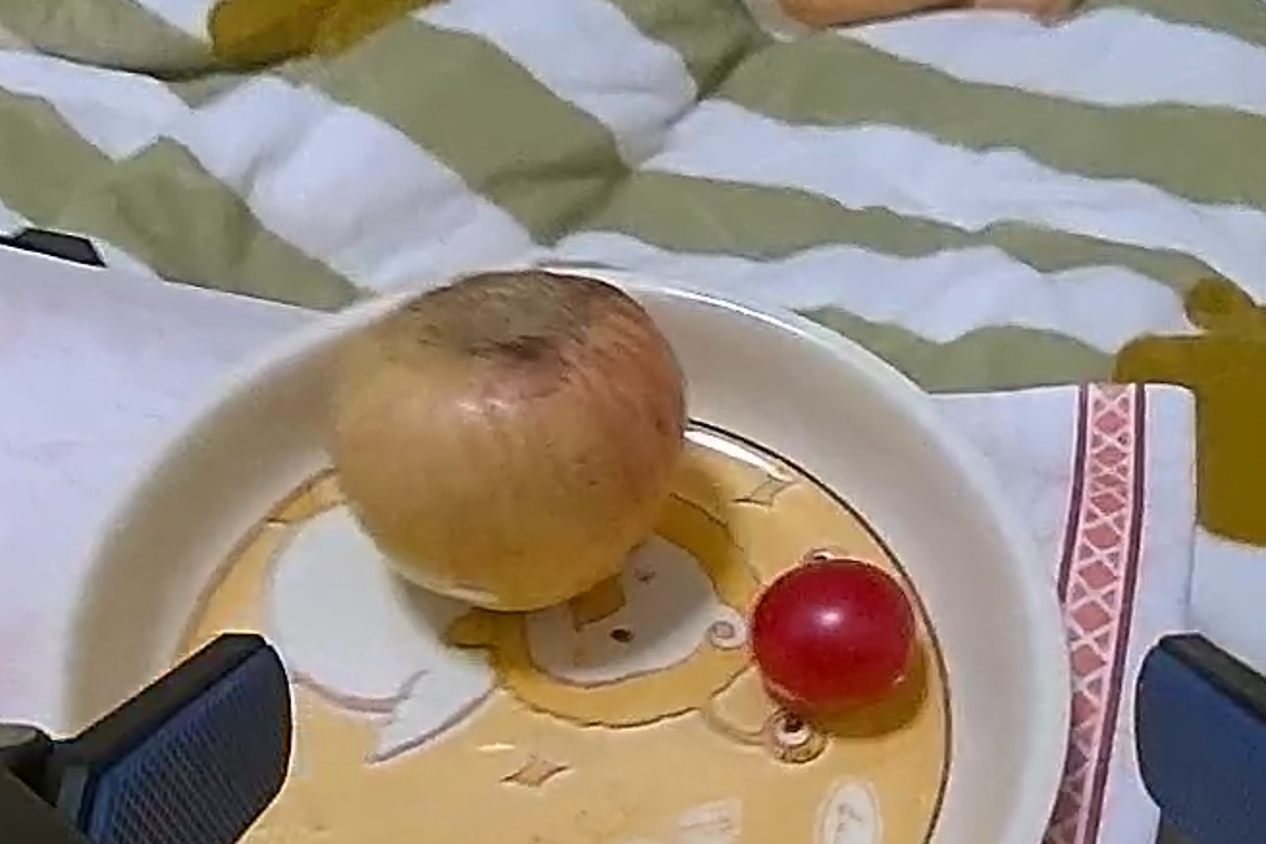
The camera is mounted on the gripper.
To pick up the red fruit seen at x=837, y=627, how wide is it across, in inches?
Looks like 1.3in.
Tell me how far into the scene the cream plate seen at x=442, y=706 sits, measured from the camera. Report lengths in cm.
It's roughly 28.8cm from the lens.
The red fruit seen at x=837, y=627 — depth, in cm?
About 27.7cm from the camera.
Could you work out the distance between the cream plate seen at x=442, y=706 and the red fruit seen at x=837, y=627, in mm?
My estimate is 84mm.
